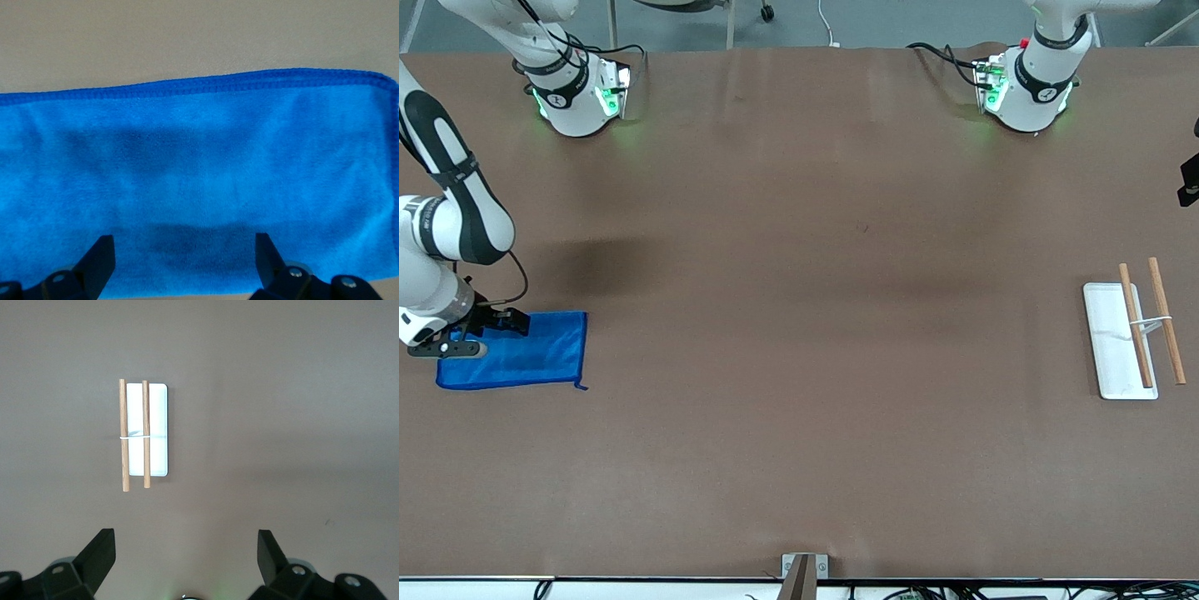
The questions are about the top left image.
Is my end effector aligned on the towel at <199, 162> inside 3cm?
Nope.

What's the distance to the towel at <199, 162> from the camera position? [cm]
16.5cm.

